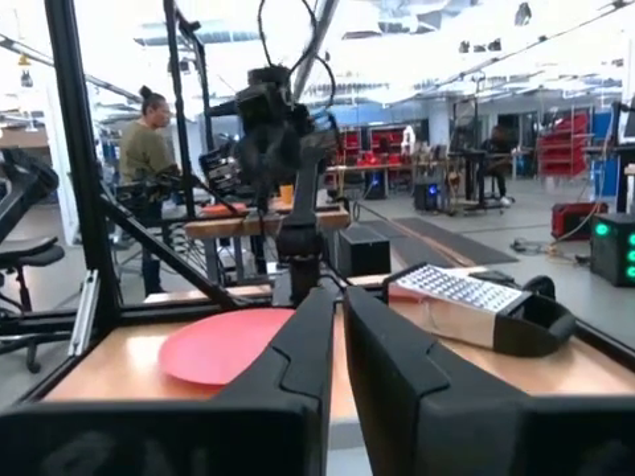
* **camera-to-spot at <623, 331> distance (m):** 2.43
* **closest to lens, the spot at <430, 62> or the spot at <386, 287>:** spot at <386, 287>
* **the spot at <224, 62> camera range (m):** 4.69
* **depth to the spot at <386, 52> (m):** 5.37
